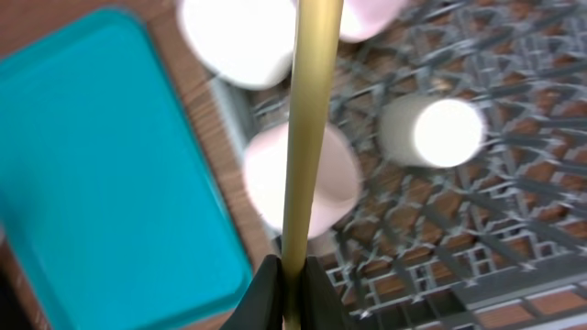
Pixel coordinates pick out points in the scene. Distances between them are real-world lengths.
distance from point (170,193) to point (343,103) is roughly twenty-five centimetres
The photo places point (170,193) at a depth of thirty-nine centimetres.
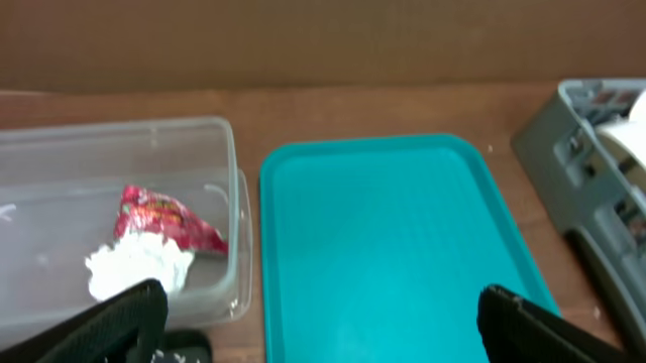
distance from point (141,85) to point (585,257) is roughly sixty-six centimetres
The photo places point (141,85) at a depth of fifty-one centimetres.
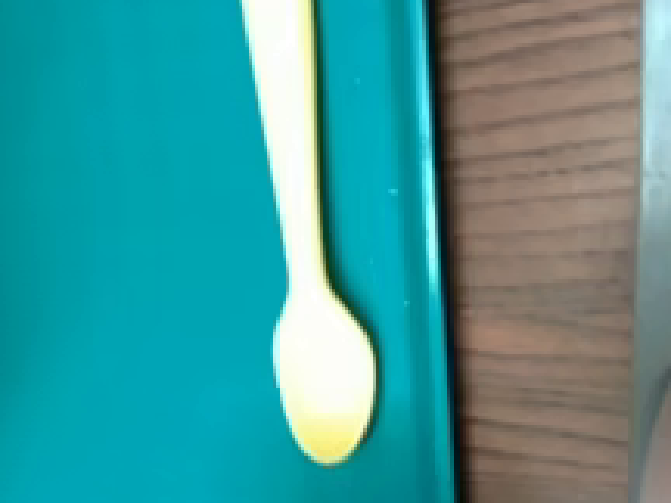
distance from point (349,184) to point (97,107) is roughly nine centimetres
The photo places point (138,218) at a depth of thirty-five centimetres.
